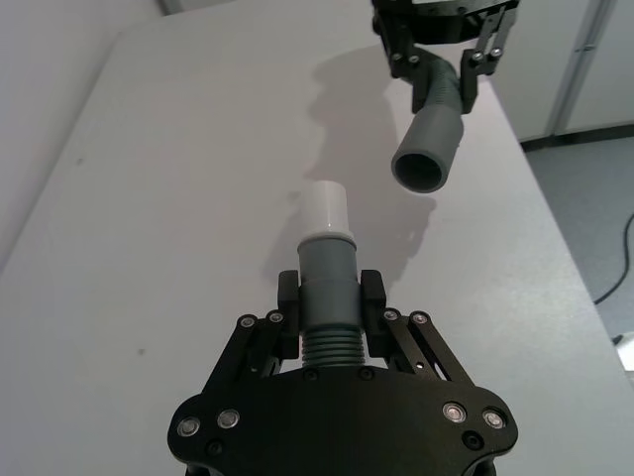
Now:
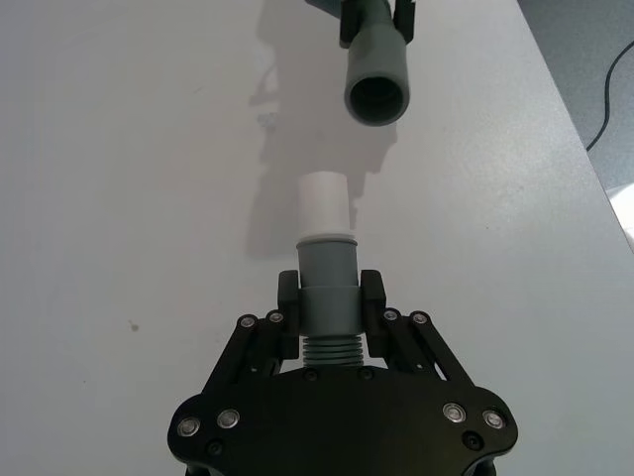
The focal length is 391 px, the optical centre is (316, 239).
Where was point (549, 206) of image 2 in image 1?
[530, 291]
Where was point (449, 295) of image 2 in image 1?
hidden
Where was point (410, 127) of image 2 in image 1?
[413, 216]
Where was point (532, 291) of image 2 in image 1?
[509, 361]
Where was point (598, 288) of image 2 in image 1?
[573, 367]
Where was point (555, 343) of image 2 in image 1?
[529, 412]
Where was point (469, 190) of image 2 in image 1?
[458, 270]
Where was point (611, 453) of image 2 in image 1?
out of view
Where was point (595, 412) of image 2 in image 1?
out of view
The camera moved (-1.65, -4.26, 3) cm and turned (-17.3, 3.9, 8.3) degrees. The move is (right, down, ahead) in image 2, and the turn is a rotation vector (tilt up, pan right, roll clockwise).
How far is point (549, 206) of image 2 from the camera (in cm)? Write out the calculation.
In image 1: (530, 291)
Lens distortion: small
Corrected for the turn = (530, 291) rotated by (17.3, -3.9, -8.3) degrees = (496, 143)
Disparity in y = 143 - 206 = -63 px
Pixels from centre = 143 - 239 = -96 px
Depth = (focal length * move down - pixels from centre * move ahead) / disparity = (391 * (-4.26) - (-96) * 3) / (-63) = (-1665.66 - (-288)) / (-63) = -1377.66 / (-63) = 21.9 cm
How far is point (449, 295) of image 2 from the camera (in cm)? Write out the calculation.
In image 1: hidden, so can't triangulate
Estimated depth ≈ 21.0 cm
